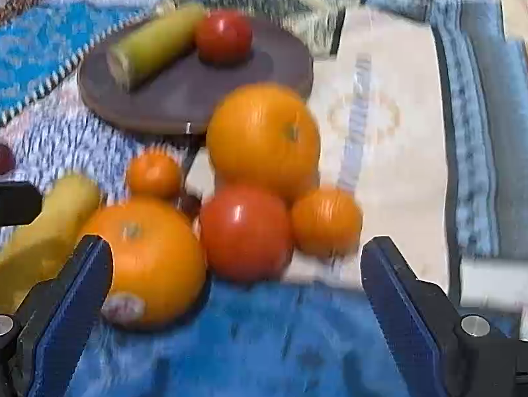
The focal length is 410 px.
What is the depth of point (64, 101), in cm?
31.2
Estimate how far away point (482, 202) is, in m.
0.213
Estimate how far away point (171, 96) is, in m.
0.318
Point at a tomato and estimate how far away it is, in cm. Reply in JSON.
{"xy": [221, 35], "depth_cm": 33.2}
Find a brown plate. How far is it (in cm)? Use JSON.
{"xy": [178, 101], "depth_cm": 31.4}
